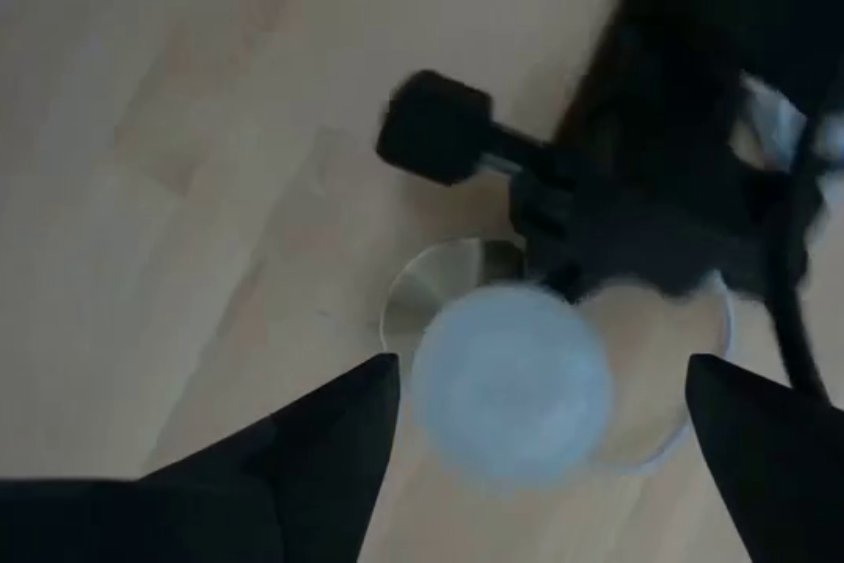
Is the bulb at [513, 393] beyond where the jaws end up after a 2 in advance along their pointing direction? No.
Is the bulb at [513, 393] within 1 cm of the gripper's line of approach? No.
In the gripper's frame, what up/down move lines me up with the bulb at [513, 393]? Down 0.9 in.
